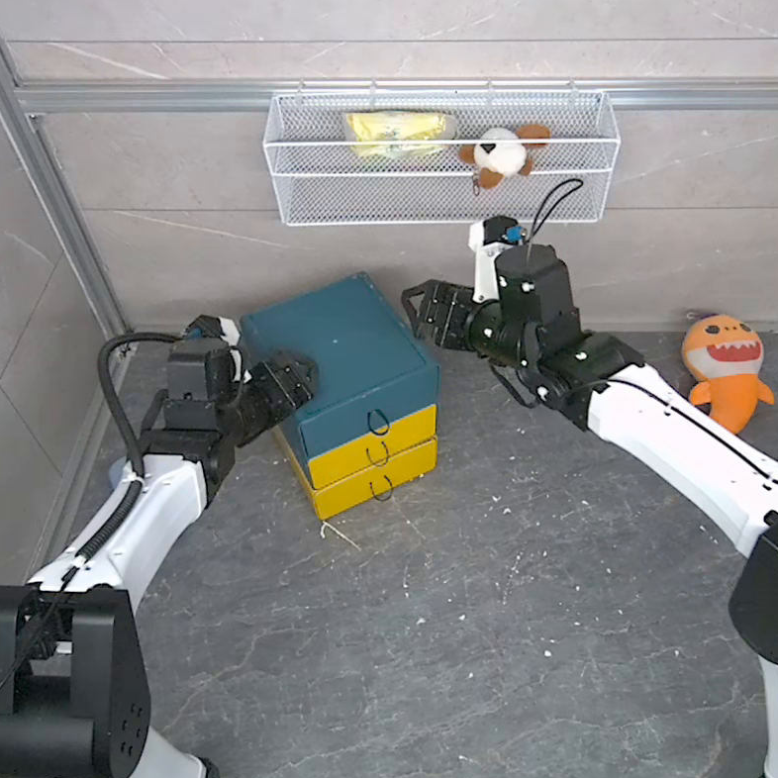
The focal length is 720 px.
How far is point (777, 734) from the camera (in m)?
0.626
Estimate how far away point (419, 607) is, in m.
0.919
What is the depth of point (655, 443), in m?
0.599
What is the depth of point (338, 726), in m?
0.830
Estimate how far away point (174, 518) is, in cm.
58.7
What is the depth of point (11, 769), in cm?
44.9
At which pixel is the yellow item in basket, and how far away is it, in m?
(372, 135), 0.855 m
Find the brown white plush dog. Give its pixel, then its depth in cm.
(498, 154), 87.3 cm
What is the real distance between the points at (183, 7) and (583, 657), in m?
0.921
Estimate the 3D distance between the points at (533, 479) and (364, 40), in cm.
62.8
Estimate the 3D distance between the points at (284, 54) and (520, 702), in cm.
84.4
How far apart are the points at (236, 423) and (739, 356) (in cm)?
75.9
